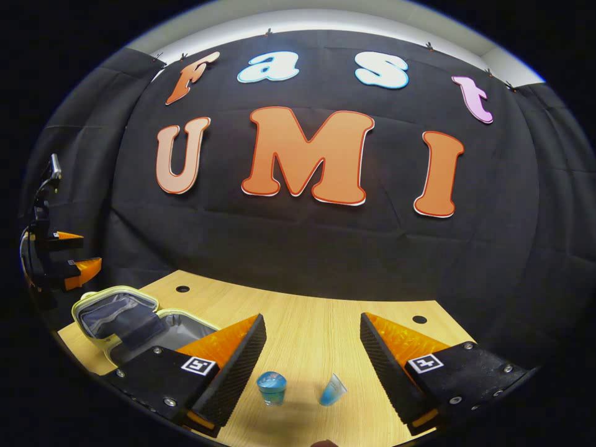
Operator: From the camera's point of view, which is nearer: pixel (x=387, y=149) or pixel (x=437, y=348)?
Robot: Pixel (x=437, y=348)
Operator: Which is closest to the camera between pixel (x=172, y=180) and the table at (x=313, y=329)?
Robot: The table at (x=313, y=329)
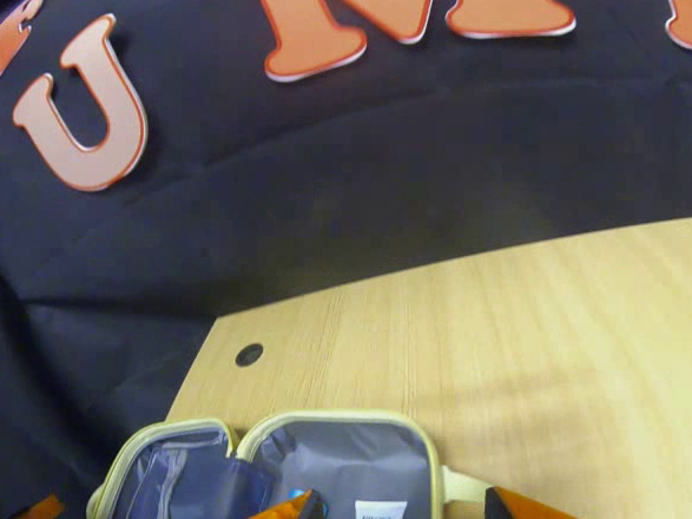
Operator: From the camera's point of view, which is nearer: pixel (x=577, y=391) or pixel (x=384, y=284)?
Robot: Pixel (x=577, y=391)
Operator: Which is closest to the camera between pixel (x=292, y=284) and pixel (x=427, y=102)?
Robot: Pixel (x=427, y=102)
